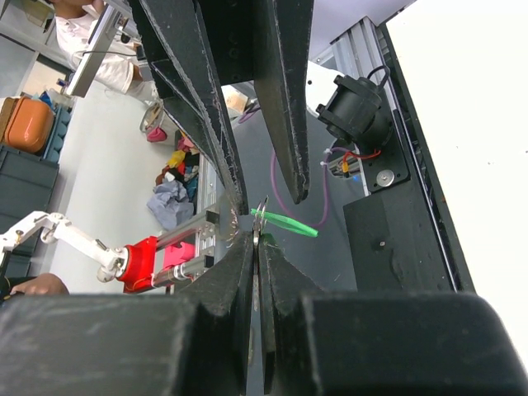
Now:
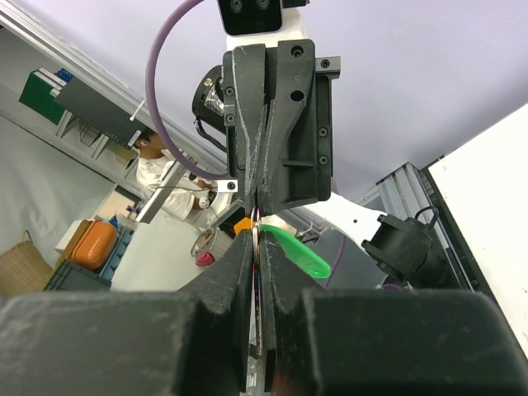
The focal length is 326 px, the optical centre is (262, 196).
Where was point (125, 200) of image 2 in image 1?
[54, 73]
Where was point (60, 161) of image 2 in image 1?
out of view
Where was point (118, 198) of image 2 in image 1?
[44, 70]
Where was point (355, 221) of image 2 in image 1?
[309, 82]
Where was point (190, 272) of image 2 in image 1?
[143, 149]
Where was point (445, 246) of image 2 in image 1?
[393, 107]
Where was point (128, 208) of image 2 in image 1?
[59, 82]
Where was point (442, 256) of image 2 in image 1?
[389, 118]
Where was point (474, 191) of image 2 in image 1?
[428, 49]
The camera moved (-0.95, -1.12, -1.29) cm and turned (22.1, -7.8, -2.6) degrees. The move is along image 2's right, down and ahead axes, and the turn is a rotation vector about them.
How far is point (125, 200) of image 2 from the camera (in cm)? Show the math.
In image 1: (54, 73)
Lens distortion: small
Corrected for the turn = (54, 73) rotated by (-22.1, 7.8, 2.6) degrees = (125, 201)
Disparity in y = 201 − 200 = 1 px, too small to triangulate
Depth ≈ 297.2 cm
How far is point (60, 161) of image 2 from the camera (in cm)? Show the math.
In image 1: out of view, so can't triangulate
Depth ≈ 277.7 cm
